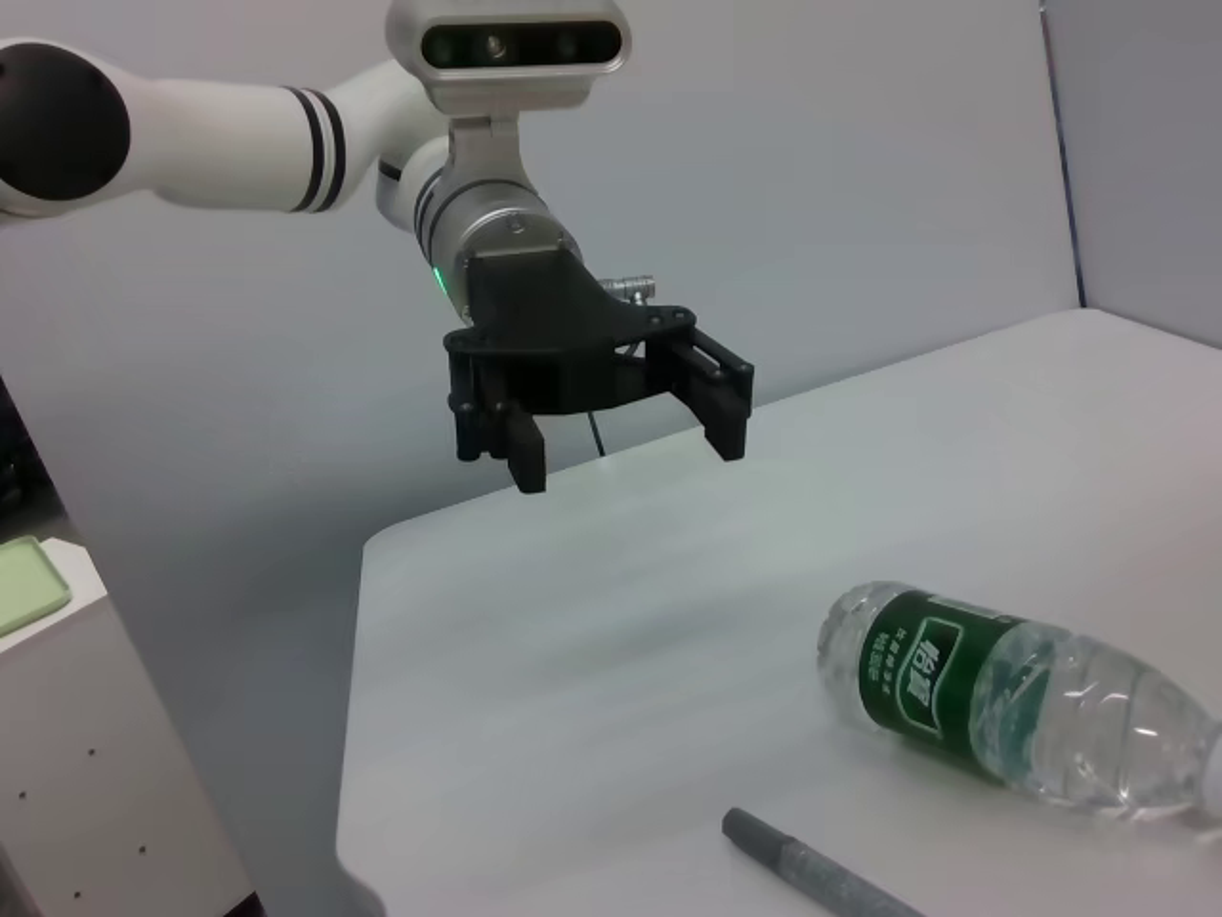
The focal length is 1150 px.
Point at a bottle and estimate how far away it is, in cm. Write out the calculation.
Position in the image: (1054, 711)
Edges: (1002, 781), (1053, 627)
Span in the image = √((1053 − 1002)² + (781 − 627)²) = 162 px
Actual span ≈ 5.9 cm
Distance = focal length × actual span ÷ span in the image = 1150 × 5.9 ÷ 162 = 41.9 cm
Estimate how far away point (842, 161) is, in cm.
87.1
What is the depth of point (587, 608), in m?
0.670
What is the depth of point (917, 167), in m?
0.881
